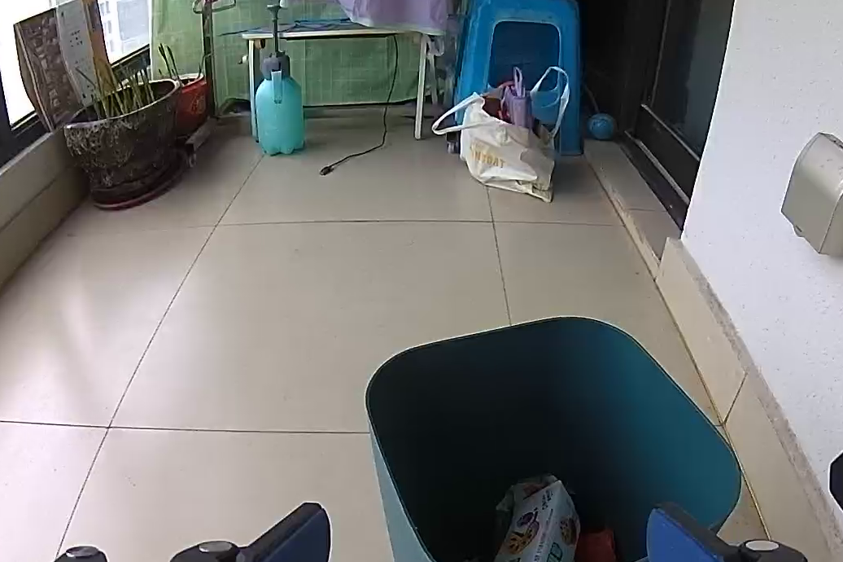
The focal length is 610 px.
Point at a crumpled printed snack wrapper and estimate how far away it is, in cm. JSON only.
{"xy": [537, 546], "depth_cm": 46.2}
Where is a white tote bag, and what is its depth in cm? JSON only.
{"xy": [508, 151], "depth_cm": 122.4}
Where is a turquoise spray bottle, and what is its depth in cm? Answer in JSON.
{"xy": [278, 110], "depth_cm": 132.2}
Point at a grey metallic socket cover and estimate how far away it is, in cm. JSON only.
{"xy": [830, 204], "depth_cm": 52.3}
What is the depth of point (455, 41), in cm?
134.8
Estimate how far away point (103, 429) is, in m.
0.690
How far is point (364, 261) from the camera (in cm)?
104.1
